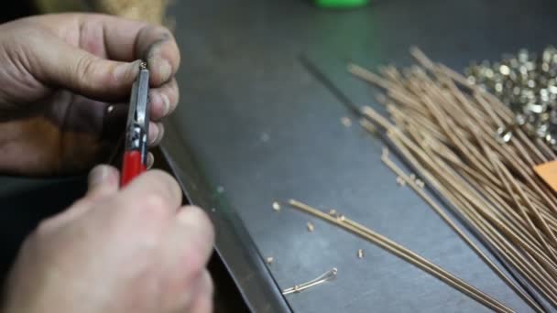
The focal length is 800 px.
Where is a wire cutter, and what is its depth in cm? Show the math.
Location: (136, 128)
Opposite edges: (125, 185), (144, 62)
Apparent size = √((144 − 125)² + (185 − 62)²) = 124 px
Physical size ≈ 8.0 cm
Distance = focal length × physical size / apparent size = 800 × 8.0 / 124 = 51.6 cm
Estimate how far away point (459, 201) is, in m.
0.615
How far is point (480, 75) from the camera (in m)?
0.737
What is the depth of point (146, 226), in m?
0.451
